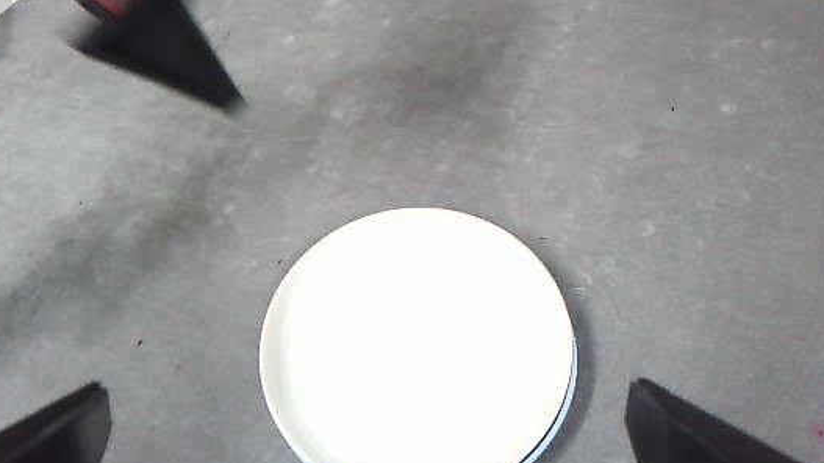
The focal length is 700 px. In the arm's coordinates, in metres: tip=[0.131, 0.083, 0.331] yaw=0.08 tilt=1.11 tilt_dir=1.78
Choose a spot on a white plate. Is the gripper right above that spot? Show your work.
White plate: pixel (419, 362)
Going straight down, the gripper lands: below the picture
Error right in the picture ≈ -0.040 m
Error up in the picture ≈ 0.193 m
Picture right, in the arm's axes = (cos(yaw), sin(yaw)) = (cos(0.08), sin(0.08)) = (0.997, 0.080)
Picture up, in the arm's axes = (-sin(yaw), cos(yaw)) = (-0.080, 0.997)
Move = error right * picture right + error up * picture up = -0.040 * (0.997, 0.080) + 0.193 * (-0.080, 0.997) = (-0.055, 0.189) m
Target = tip + move = (0.131, 0.083) + (-0.055, 0.189) = (0.076, 0.272) m
Length of the move = sqrt((-0.055)^2 + 0.189^2) = 0.197 m
Lined up (within 0.02 m)? 0.197 >= 0.02, so no
